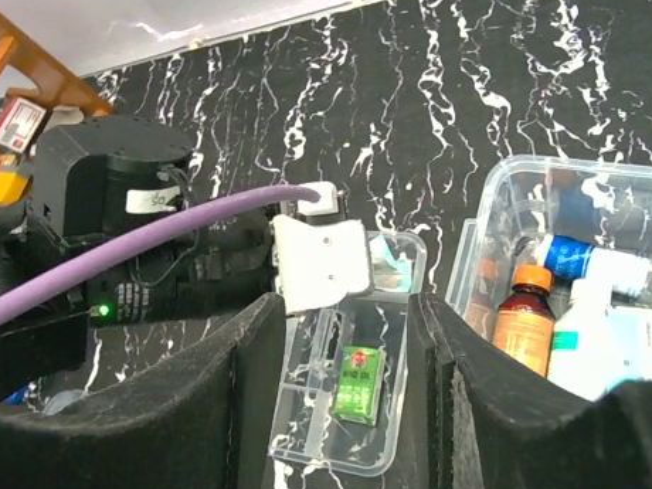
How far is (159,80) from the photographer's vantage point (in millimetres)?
750

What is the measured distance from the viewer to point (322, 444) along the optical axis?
18.74 inches

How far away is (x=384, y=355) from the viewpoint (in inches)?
18.72

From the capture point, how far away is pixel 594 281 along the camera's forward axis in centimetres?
40.6

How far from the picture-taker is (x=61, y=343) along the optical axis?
0.29m

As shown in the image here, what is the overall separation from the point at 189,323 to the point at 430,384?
0.50 meters

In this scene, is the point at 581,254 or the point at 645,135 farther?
the point at 645,135

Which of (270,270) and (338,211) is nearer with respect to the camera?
(338,211)

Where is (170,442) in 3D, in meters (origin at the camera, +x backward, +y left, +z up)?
(-0.069, 0.019, -0.024)

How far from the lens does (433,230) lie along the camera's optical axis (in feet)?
1.68

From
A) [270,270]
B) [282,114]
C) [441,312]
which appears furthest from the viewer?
[282,114]

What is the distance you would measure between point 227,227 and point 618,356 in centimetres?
28.3

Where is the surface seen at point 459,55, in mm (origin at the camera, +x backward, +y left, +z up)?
(-577, -142, 199)

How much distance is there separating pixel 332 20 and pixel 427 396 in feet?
2.08

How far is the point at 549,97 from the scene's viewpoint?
51.7cm

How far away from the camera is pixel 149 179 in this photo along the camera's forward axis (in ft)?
0.94

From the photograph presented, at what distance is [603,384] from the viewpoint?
0.37 meters

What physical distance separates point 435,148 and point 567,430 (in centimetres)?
52.4

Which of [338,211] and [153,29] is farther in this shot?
[153,29]

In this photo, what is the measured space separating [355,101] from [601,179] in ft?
1.03

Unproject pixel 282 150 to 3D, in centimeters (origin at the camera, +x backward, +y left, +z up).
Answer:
(-62.0, 4.6, 10.3)

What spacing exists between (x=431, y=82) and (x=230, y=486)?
540mm

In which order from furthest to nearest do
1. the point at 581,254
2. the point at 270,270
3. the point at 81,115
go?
the point at 81,115 → the point at 581,254 → the point at 270,270
